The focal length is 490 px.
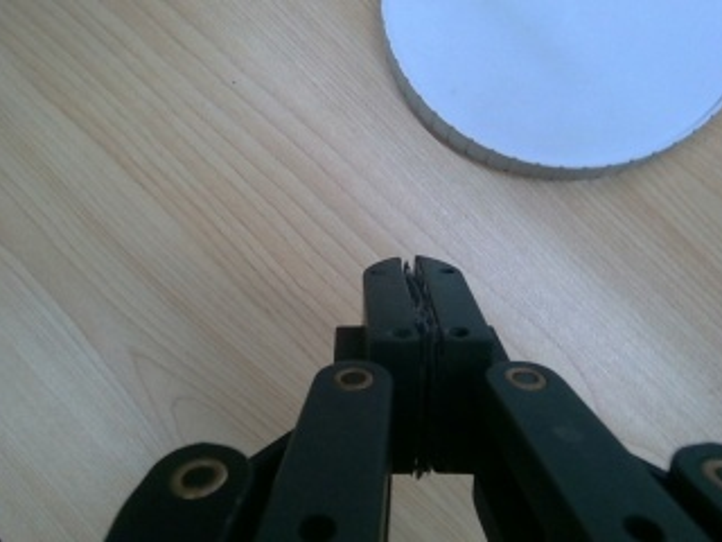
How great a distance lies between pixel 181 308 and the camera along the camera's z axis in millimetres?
227

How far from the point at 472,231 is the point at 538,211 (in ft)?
0.102

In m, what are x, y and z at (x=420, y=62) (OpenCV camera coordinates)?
(0.027, -0.093, 0.218)

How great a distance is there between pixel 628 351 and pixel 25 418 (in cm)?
27.4

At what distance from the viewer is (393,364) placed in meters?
0.082

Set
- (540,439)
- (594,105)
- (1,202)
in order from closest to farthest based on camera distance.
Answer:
1. (540,439)
2. (594,105)
3. (1,202)

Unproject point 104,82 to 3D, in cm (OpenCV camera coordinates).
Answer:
(-12.7, -9.3, 24.3)

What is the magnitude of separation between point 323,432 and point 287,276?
16.8 cm

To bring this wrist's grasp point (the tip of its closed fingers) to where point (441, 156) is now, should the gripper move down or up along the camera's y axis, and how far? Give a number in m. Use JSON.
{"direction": "up", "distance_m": 0.059}

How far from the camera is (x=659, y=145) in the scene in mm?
207

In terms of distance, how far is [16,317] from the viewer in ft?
0.763

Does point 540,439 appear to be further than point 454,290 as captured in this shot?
No

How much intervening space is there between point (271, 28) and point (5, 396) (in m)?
0.215

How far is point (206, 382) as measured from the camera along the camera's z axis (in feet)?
0.730

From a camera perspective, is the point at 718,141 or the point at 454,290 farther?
the point at 718,141

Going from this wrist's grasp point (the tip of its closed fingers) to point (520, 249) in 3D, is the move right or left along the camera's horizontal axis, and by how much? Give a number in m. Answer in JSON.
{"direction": "right", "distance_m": 0.061}

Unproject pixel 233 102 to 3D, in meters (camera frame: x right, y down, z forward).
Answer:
(-0.061, -0.081, 0.237)

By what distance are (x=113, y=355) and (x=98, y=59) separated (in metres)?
0.146

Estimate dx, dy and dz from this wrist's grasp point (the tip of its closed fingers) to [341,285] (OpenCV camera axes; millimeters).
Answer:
(-19, 0, 111)

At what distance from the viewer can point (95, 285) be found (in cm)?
23.1

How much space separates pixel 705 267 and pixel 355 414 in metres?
0.214

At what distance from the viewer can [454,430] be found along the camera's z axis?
0.269 ft

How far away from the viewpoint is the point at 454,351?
81 mm

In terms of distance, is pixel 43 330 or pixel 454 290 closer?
pixel 454 290

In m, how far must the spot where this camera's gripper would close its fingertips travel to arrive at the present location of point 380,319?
0.025

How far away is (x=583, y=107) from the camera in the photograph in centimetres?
21.1

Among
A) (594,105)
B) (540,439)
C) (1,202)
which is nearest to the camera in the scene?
(540,439)
